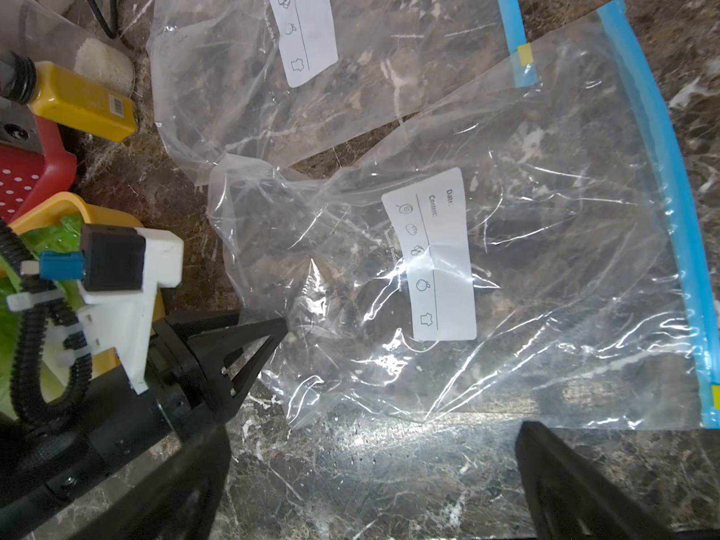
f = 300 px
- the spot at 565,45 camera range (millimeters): 211
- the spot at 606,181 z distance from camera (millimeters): 203
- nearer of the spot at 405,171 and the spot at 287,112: spot at 405,171
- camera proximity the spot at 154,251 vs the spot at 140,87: spot at 154,251
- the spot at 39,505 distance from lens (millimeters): 169
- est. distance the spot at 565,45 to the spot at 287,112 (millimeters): 238
